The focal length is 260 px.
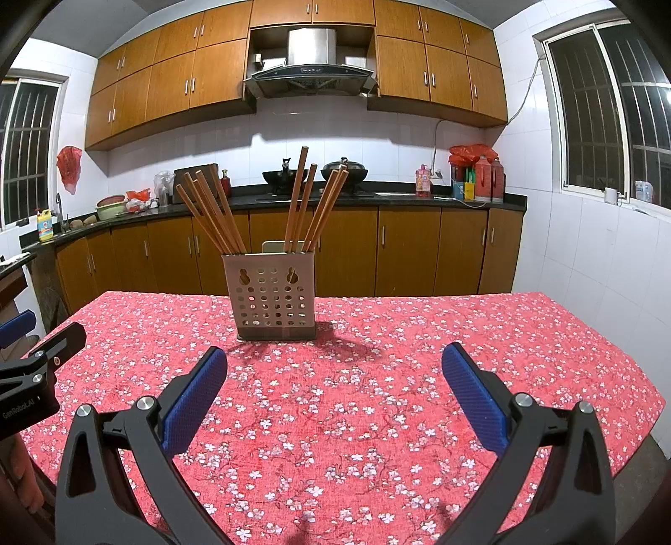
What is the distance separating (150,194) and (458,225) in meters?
2.51

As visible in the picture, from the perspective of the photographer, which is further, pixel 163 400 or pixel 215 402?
pixel 215 402

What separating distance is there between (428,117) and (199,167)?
195.3 cm

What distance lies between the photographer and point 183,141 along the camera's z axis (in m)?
1.72

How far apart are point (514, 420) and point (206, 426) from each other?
0.936 ft

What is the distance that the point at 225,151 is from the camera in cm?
179.6

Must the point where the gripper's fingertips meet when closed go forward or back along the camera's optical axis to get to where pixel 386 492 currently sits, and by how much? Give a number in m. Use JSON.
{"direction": "forward", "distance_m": 0.033}

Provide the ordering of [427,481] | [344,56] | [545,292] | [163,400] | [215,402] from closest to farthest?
[163,400] < [427,481] < [215,402] < [545,292] < [344,56]

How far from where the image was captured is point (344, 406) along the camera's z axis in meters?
0.27

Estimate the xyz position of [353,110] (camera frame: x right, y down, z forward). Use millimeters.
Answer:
(146, -1285, 1773)

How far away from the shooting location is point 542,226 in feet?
4.46

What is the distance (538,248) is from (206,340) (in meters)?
1.99

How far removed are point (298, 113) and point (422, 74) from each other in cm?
99.8

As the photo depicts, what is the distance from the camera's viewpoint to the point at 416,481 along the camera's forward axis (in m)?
0.17

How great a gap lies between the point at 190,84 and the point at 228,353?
1.92m

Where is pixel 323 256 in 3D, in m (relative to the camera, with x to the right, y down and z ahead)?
(-0.066, -0.094, 1.556)

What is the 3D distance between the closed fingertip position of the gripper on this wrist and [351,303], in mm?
393

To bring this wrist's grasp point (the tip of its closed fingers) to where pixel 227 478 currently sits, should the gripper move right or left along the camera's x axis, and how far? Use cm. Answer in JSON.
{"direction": "left", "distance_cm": 10.0}

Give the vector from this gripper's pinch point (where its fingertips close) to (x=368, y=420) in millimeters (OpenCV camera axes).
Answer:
(35, 125, 119)

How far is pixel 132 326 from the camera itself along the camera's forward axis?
390 millimetres

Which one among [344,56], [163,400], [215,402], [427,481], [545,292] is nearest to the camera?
[163,400]

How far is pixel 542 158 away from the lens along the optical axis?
124.2 cm

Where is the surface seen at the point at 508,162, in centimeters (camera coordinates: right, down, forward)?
(141.7, -89.5, 162.9)

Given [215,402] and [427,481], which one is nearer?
[427,481]

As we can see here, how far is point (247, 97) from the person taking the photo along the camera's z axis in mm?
1455

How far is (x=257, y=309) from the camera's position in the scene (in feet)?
1.24

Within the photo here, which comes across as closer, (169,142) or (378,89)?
(378,89)
